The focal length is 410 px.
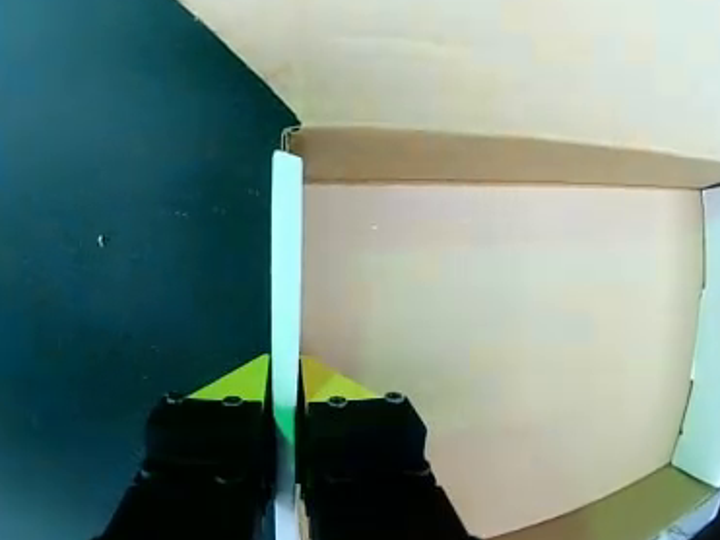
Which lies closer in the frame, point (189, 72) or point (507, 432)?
point (189, 72)

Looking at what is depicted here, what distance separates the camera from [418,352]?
120 mm

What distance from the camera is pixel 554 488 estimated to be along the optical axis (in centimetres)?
14.3

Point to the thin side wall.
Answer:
(284, 249)

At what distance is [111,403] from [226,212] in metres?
0.07

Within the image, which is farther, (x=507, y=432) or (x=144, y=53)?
(x=507, y=432)

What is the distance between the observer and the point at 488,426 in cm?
13.0

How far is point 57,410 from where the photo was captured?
0.361 ft

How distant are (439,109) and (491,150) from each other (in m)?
0.02

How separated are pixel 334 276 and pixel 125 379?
0.07 m

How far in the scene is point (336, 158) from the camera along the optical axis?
11.1 centimetres

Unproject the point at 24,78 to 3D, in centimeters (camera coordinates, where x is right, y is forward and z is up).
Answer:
(-12.0, 9.9, 6.7)

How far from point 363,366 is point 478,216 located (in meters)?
0.06

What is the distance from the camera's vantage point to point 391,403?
8.4 cm

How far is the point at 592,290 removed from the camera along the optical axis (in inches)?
5.41

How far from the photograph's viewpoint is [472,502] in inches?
5.23

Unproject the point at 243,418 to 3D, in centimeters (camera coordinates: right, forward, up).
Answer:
(-2.2, 7.7, -3.1)

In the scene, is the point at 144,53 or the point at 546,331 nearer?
the point at 144,53
